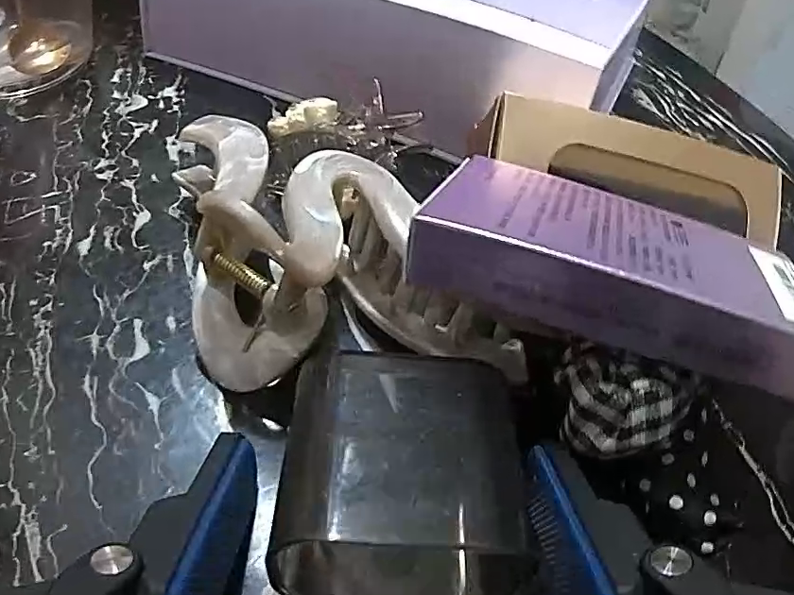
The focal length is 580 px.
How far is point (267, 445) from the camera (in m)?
0.131
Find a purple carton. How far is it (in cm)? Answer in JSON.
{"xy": [613, 271], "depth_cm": 9.7}
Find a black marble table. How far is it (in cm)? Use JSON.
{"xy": [8, 318], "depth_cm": 14.4}
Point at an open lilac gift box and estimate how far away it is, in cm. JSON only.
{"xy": [388, 22], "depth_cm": 19.8}
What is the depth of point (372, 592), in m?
0.103
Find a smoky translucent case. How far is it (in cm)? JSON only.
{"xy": [401, 477], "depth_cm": 9.2}
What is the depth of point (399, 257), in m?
0.139
